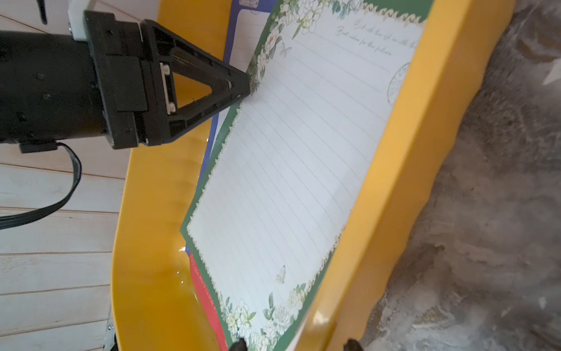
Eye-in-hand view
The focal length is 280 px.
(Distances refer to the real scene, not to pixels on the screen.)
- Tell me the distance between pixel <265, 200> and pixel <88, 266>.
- 50.6 cm
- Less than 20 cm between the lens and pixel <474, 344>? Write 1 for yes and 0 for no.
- 1
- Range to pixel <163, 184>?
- 27.9 cm
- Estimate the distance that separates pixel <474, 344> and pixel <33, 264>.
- 63.0 cm
